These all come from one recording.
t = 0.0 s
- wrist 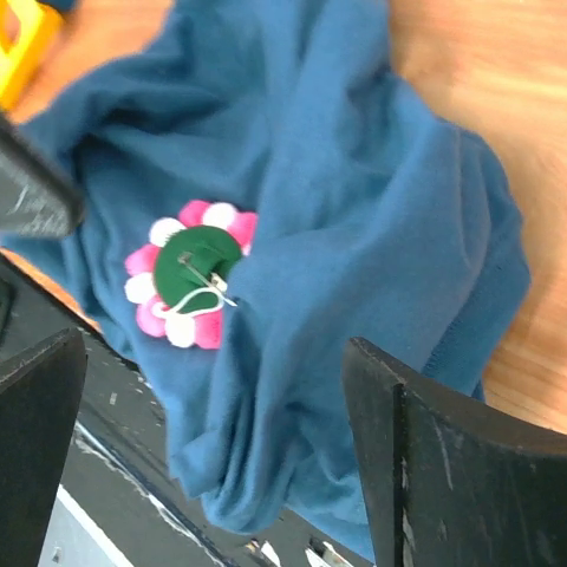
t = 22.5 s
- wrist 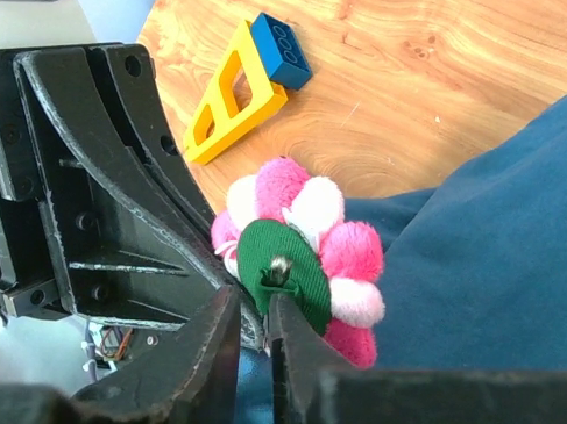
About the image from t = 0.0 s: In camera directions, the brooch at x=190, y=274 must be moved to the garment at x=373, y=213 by 6.6 centimeters right, 2.1 centimeters up and 4.4 centimeters back.
